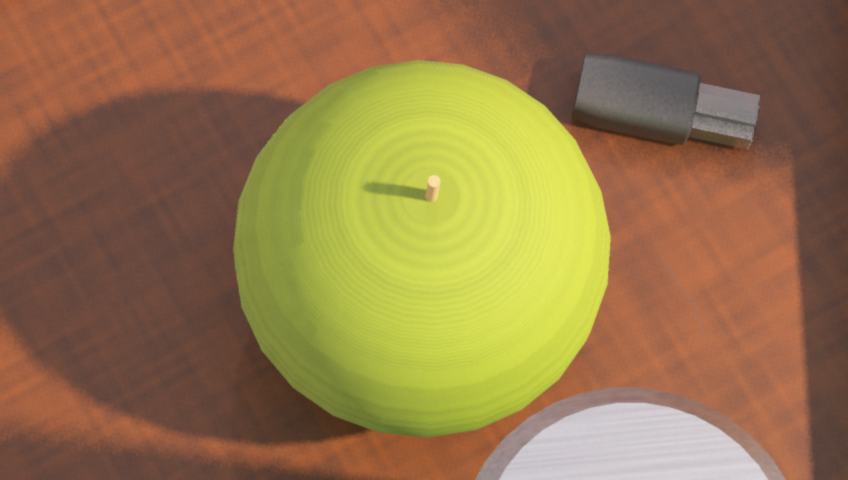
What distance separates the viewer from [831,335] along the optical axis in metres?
0.65

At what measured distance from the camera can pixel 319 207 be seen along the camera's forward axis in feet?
1.88

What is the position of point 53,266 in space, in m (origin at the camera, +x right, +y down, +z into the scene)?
(-0.087, 0.006, 0.641)

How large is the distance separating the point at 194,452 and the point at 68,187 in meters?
0.07

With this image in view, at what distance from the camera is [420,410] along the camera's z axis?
58.4 centimetres

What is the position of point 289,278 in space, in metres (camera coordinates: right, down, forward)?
(-0.028, 0.008, 0.577)

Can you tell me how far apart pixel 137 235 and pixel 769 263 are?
150mm

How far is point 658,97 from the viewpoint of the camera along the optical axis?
2.127 feet

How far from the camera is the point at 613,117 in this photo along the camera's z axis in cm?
64.8

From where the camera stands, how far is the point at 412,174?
0.57 metres

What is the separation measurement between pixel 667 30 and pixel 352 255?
0.438 ft

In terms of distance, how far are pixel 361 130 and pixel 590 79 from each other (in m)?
0.09

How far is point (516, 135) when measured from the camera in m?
0.58

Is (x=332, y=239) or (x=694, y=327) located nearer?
(x=332, y=239)

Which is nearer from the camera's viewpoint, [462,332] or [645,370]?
[462,332]

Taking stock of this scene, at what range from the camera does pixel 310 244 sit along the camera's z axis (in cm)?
57.3

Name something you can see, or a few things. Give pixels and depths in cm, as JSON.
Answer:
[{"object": "plug", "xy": [661, 102], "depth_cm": 64.8}]

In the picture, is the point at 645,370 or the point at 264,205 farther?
the point at 645,370
